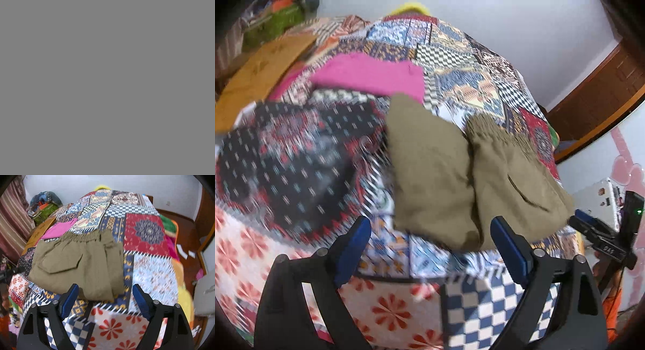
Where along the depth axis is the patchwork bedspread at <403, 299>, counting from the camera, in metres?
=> 0.117 m
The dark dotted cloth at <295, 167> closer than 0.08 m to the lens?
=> no
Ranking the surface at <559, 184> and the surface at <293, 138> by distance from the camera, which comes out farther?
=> the surface at <559, 184>
